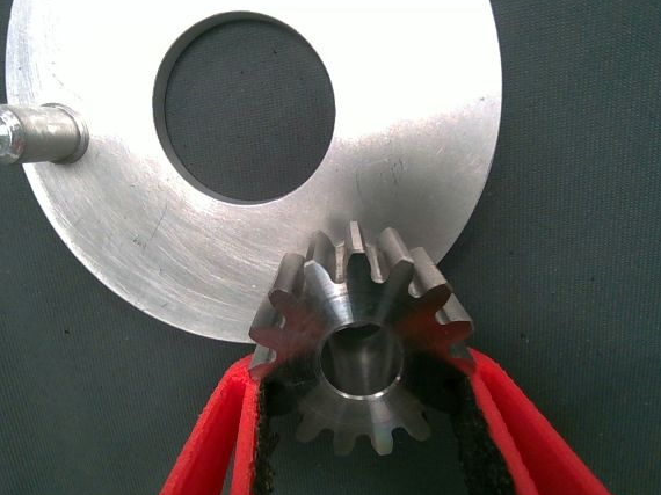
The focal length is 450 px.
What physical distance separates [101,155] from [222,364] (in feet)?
0.234

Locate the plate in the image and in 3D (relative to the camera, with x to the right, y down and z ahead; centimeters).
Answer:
[408,121], at (2.0, -3.2, 11.5)

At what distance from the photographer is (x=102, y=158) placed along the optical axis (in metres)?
0.121

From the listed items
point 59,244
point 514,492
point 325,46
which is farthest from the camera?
point 59,244

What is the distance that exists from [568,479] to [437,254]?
2.63 inches

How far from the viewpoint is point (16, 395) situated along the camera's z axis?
149mm

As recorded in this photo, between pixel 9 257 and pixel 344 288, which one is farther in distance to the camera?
pixel 9 257

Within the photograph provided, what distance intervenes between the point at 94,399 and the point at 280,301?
0.357 feet

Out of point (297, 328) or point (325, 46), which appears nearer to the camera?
point (297, 328)

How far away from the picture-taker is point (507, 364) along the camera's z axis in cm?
13.8

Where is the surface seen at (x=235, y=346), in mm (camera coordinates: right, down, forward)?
(-30, 31, 139)

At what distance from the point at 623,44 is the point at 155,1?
0.388 ft

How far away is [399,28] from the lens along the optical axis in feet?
0.360

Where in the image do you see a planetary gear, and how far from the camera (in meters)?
(361, 350), 0.087 meters

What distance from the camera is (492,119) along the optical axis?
0.115m

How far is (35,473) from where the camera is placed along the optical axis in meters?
0.157

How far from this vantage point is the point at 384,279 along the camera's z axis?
77mm

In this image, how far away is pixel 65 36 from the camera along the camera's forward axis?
0.114 meters

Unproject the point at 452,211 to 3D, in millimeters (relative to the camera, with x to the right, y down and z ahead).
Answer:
(33, -10, 121)
